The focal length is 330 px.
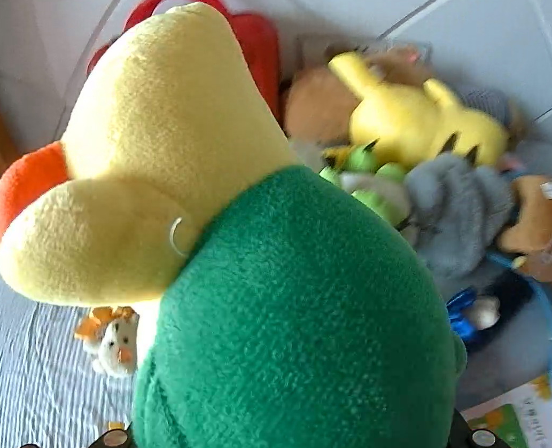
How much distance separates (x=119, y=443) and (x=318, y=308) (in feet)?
0.22

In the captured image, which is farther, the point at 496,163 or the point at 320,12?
the point at 320,12

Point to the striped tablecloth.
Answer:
(14, 379)

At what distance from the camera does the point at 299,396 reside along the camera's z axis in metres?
0.06

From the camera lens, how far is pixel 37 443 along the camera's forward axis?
0.22 m

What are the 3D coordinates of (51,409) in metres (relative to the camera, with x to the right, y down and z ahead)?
(-0.253, 0.185, 0.253)

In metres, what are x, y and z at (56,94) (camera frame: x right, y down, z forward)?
(-0.447, -0.289, 0.529)

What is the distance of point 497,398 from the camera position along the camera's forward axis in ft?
0.72

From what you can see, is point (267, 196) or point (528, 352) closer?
point (267, 196)

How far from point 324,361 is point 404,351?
0.058 feet

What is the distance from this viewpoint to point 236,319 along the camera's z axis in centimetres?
6.2

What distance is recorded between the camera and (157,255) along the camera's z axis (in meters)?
0.07

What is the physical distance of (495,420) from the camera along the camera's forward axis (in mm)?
206

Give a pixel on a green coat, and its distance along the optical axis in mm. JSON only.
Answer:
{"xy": [287, 353], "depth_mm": 58}

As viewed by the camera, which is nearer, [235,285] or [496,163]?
[235,285]

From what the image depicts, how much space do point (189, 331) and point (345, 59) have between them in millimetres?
419

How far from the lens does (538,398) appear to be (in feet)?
0.69

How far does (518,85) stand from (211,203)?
2.654 ft

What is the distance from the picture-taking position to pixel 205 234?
0.242 feet
